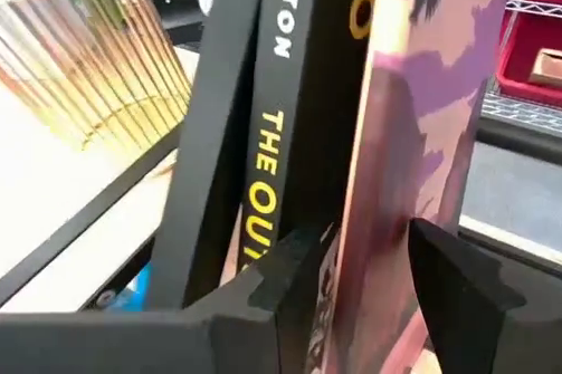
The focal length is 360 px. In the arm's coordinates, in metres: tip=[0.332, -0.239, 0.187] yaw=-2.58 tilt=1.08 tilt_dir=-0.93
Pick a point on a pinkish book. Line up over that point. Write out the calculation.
Pinkish book: pixel (409, 130)
Going straight down, the gripper lands at: (371, 234)
Error right in the image ≈ 0.013 m
Error up in the image ≈ 0.011 m
Image right, in the arm's axes = (cos(yaw), sin(yaw)) = (cos(-2.58), sin(-2.58)) = (-0.846, -0.533)
Image up, in the arm's axes = (-sin(yaw), cos(yaw)) = (0.533, -0.846)
Move = error right × image right + error up × image up = 0.013 × (-0.846, -0.533) + 0.011 × (0.533, -0.846) = (-0.005, -0.016) m
Target = tip + move = (0.332, -0.239) + (-0.005, -0.016) = (0.327, -0.255) m
Distance to move = √((-0.005)² + (-0.016)²) = 0.017 m
Lined up already (within 0.02 m)? 0.017 < 0.02, so yes
